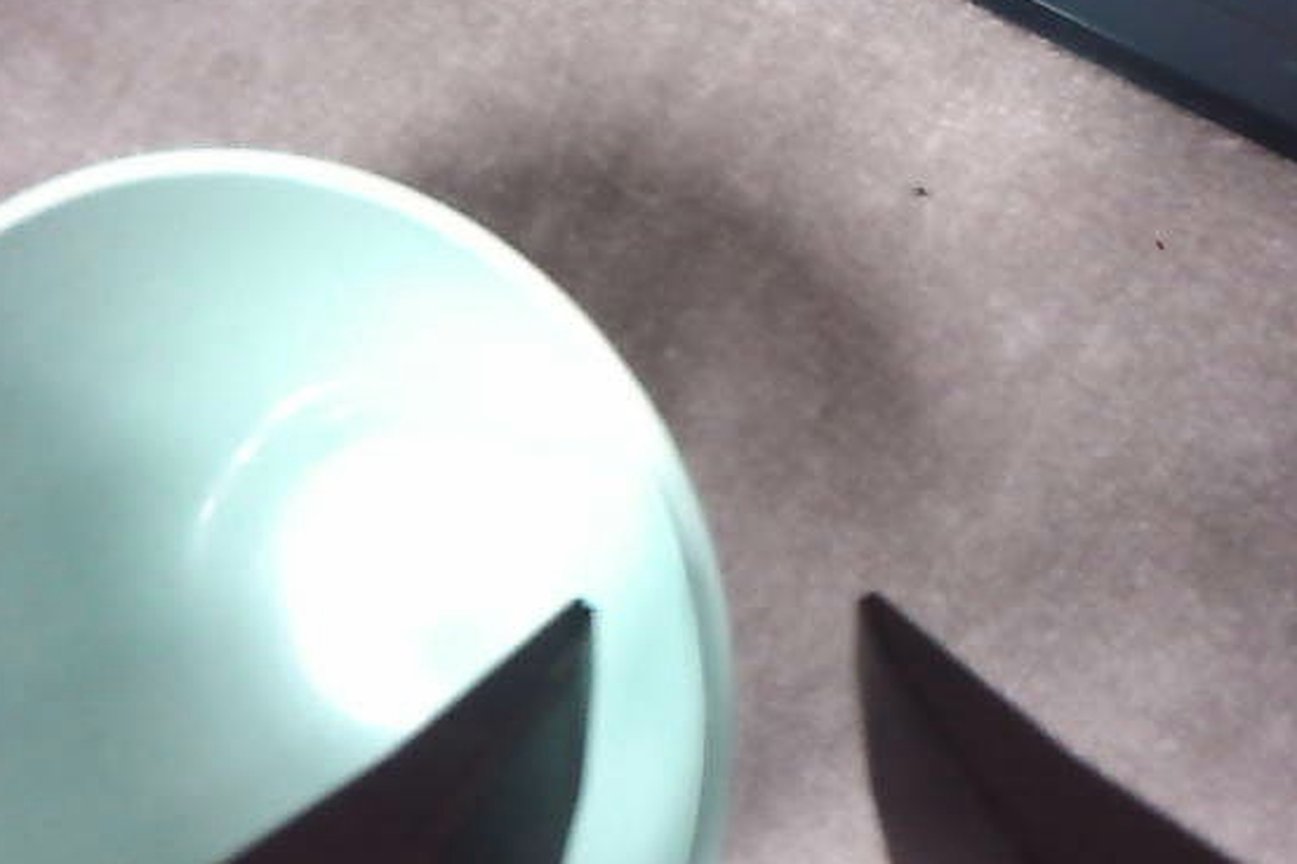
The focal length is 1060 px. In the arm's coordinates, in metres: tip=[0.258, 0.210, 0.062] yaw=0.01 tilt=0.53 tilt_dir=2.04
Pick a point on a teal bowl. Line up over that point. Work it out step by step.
Teal bowl: pixel (295, 450)
Going straight down, the gripper lands at: (728, 633)
Offset right in the image ~ -0.076 m
Offset up in the image ~ 0.021 m
Image right, in the arm's axes = (cos(yaw), sin(yaw)) = (cos(0.01), sin(0.01)) = (1.000, 0.010)
Image up, in the arm's axes = (-sin(yaw), cos(yaw)) = (-0.010, 1.000)
Move = offset right * image right + offset up * image up = -0.076 * (1.000, 0.010) + 0.021 * (-0.010, 1.000) = (-0.076, 0.020) m
Target = tip + move = (0.258, 0.210) + (-0.076, 0.020) = (0.182, 0.230) m
Length of the move = sqrt((-0.076)**2 + 0.020**2) = 0.079 m
Lined up before moving (within 0.02 m)? 0.079 >= 0.02, so no
